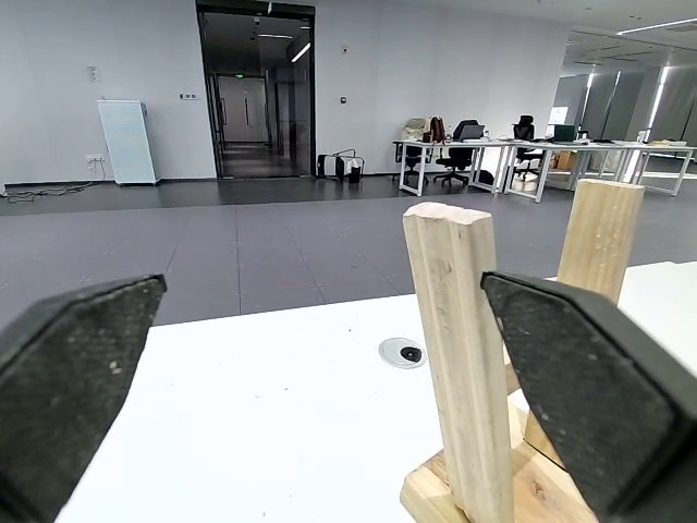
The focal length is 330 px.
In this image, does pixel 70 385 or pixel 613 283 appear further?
pixel 613 283

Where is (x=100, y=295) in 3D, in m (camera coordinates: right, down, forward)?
(-0.054, 0.005, 0.072)

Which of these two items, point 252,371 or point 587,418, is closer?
point 587,418

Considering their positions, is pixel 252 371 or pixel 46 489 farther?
pixel 252 371

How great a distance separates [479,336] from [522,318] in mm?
79

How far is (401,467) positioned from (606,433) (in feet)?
0.915

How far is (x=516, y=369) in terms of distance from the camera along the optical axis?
83 millimetres

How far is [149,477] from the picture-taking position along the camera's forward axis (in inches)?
11.02

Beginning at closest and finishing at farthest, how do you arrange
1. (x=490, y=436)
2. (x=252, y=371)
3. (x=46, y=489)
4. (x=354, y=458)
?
(x=46, y=489) < (x=490, y=436) < (x=354, y=458) < (x=252, y=371)

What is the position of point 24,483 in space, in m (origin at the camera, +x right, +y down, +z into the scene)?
(-0.050, 0.032, 0.049)

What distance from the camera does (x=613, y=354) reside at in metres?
0.054

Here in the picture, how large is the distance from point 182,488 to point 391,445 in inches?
7.22

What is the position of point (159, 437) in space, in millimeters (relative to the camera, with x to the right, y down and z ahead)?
(-179, 157, 318)

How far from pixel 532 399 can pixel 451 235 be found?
0.240 feet

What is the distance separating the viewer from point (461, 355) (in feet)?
0.551

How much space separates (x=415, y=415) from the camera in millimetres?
349

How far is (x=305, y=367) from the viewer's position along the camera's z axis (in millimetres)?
416

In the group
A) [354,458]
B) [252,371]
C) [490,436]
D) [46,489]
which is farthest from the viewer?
[252,371]

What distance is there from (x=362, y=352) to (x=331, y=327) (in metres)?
0.072

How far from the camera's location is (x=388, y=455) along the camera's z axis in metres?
0.304

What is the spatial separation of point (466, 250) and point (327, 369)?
31.6cm

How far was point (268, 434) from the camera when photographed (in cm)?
32.3

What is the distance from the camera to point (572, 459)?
0.065 metres
